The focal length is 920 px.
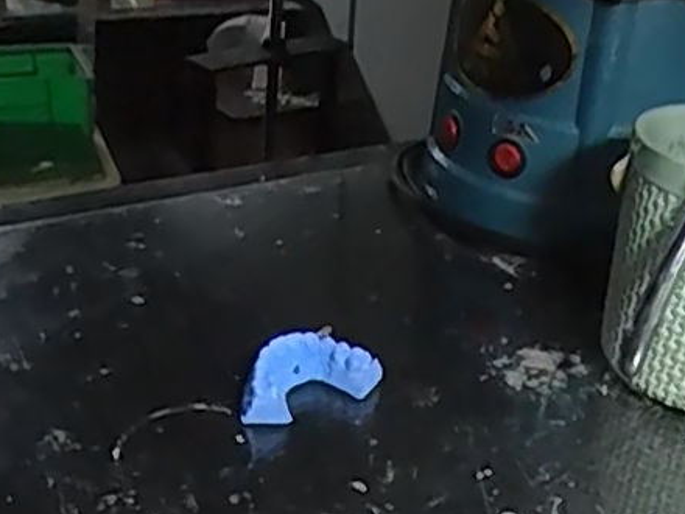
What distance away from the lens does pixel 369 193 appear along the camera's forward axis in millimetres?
565

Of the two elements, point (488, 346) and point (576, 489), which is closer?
point (576, 489)

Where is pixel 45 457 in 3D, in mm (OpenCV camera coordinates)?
(-108, 73, 341)

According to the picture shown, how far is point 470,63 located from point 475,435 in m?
0.23

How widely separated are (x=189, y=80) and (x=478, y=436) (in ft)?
1.75

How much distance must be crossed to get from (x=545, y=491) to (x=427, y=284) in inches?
6.81

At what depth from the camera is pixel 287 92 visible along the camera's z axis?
3.102 feet

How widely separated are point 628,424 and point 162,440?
0.618 ft

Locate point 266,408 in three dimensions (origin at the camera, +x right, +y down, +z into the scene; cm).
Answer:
(-3.0, 6.0, 36.5)

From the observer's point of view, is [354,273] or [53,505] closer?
[53,505]

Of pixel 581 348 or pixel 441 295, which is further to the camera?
pixel 441 295

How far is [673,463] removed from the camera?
353mm

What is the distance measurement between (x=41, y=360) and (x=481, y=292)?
215 mm

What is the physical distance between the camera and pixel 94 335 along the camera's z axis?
16.61 inches

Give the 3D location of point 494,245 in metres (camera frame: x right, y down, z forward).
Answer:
(0.083, -0.006, 0.499)

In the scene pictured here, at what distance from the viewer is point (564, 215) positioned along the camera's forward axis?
0.48 metres

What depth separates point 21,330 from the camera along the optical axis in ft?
1.37

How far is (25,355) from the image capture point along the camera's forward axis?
400mm

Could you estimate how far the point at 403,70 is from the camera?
1.15 metres

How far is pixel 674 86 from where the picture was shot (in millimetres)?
476

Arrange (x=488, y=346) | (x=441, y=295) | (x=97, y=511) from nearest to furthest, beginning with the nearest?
1. (x=97, y=511)
2. (x=488, y=346)
3. (x=441, y=295)

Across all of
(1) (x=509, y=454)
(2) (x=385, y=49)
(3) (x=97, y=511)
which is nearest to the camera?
(3) (x=97, y=511)

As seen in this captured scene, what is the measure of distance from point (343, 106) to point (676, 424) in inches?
24.25
